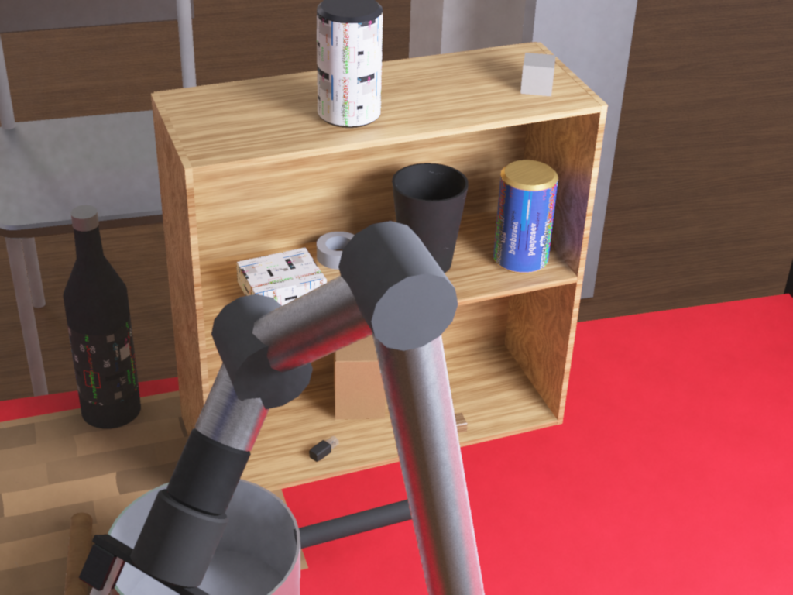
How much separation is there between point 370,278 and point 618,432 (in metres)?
0.90

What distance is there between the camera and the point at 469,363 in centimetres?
170.5

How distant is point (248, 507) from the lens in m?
1.38

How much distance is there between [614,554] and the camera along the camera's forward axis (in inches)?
56.74

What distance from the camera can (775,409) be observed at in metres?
1.66

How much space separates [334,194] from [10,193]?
43.84 inches

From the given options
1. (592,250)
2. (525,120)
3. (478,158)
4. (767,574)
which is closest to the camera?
(525,120)

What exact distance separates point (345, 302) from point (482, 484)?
2.492ft

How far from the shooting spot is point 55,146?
2542 millimetres

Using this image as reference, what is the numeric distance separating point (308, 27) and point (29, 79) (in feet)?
3.06

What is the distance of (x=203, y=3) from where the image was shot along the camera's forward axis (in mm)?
4305

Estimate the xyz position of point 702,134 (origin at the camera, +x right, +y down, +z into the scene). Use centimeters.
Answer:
(89.3, -47.5, 363.7)

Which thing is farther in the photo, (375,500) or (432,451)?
(375,500)

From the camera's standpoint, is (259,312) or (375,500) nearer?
(259,312)

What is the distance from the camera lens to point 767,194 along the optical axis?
11.050 feet

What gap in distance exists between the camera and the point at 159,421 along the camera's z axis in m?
1.60

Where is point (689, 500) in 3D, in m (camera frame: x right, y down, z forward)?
(0.356, 0.247, 1.515)
